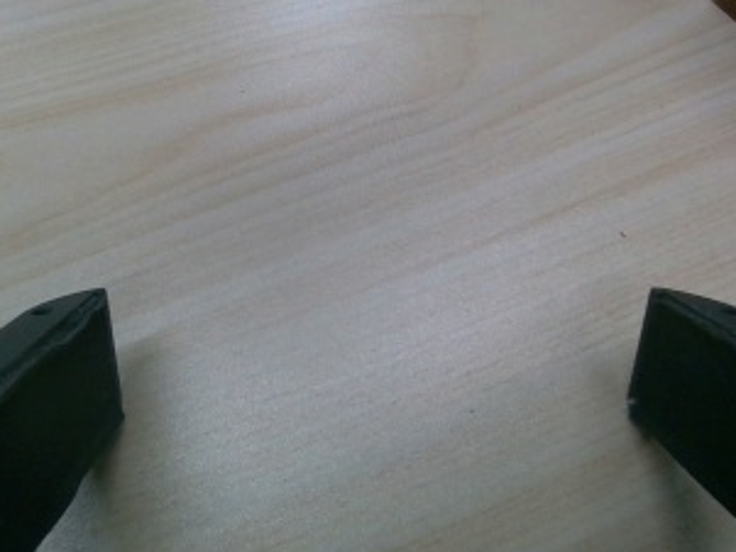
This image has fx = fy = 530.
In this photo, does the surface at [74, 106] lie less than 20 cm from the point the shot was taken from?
Yes

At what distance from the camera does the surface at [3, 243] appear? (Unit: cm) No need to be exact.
10 cm

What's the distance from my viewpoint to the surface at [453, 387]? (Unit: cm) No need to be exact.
10 cm

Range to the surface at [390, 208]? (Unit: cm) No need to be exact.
12 cm

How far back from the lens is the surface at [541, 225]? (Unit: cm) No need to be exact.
12 cm

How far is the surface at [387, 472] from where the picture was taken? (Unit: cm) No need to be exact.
9 cm

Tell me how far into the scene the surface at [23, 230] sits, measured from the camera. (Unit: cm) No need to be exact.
11 cm

